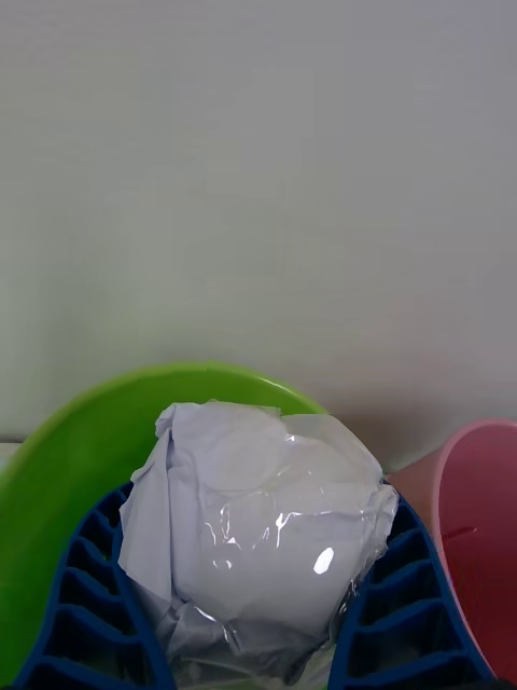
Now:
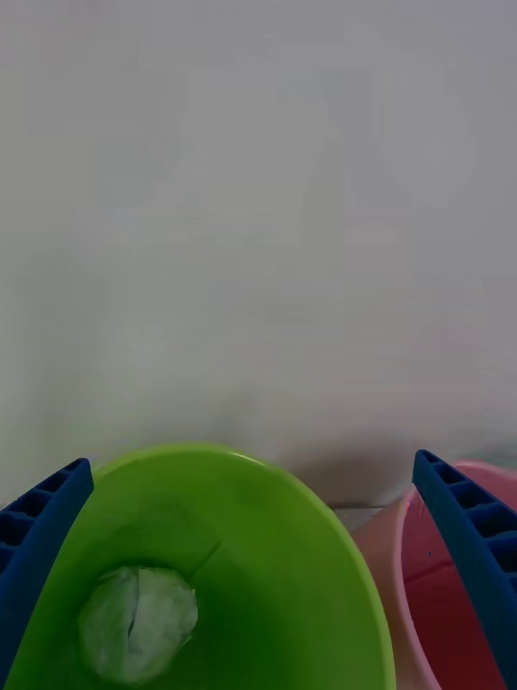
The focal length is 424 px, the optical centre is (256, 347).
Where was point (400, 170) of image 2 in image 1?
[487, 70]
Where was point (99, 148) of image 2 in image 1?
[147, 3]
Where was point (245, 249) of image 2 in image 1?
[296, 155]
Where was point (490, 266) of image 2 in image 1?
out of view
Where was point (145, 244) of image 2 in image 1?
[187, 137]
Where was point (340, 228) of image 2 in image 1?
[407, 139]
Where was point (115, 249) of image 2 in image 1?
[153, 141]
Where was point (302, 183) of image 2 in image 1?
[373, 76]
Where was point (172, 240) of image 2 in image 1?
[218, 136]
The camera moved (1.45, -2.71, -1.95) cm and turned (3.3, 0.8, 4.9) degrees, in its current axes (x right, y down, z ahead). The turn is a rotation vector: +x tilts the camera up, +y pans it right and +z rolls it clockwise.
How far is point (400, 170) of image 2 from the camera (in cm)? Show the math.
Match in image 1: (487, 70)
Lens distortion: small
With the camera's turn undone = (487, 70) rotated by (-3.3, -0.8, -4.9) degrees = (449, 88)
Disparity in y = 88 - 170 = -82 px
Pixels from centre = 88 - 347 = -259 px
Depth = (focal length · move down - pixels from centre · move ahead) / disparity = (424 · (-2.71) - (-259) · (-1.95)) / (-82) = (-1149.04 - 505.05) / (-82) = -1654.09 / (-82) = 20.2 cm
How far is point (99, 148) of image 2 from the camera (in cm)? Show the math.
Match in image 1: (147, 3)
Lens distortion: small
With the camera's turn undone = (147, 3) rotated by (-3.3, -0.8, -4.9) degrees = (119, 51)
Disparity in y = 51 - 148 = -97 px
Pixels from centre = 51 - 347 = -296 px
Depth = (focal length · move down - pixels from centre · move ahead) / disparity = (424 · (-2.71) - (-296) · (-1.95)) / (-97) = (-1149.04 - 577.2) / (-97) = -1726.24 / (-97) = 17.8 cm
